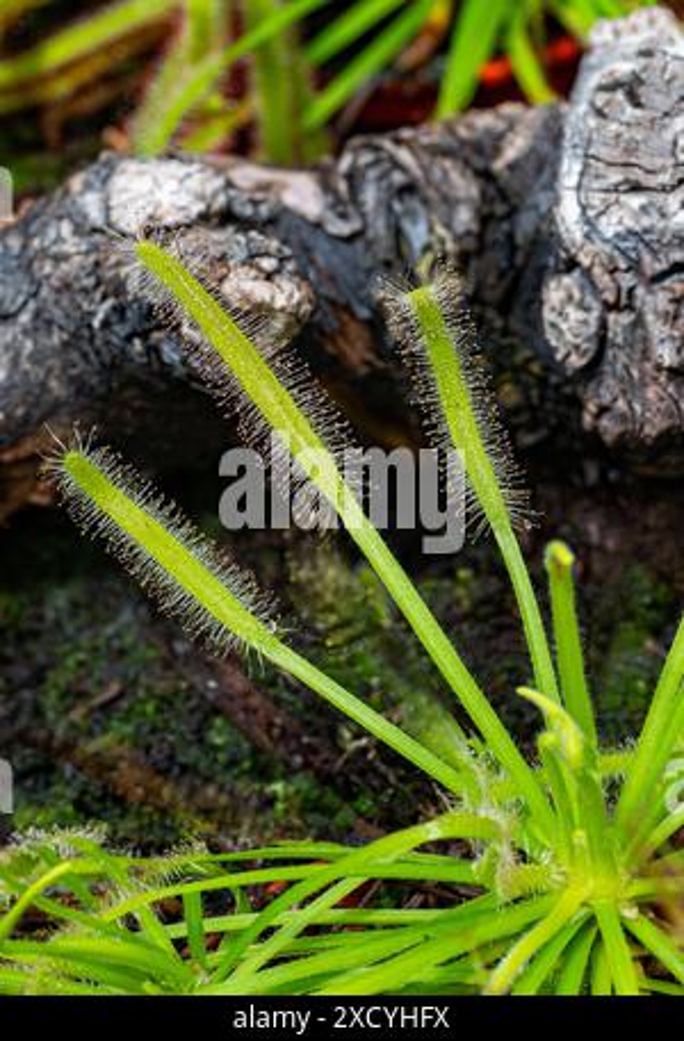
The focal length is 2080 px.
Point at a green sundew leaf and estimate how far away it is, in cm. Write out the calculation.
Location: (334, 488)
Edge pixels: (151, 242), (548, 825)
Span in pixels = √((548 − 151)² + (825 − 242)²) = 705 px
Real span ≈ 7.5 cm
Depth = focal length × real span / span in pixels = 2080 × 7.5 / 705 = 22.1 cm
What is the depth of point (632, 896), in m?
0.209
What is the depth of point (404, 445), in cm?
27.8
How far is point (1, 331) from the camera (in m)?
0.264
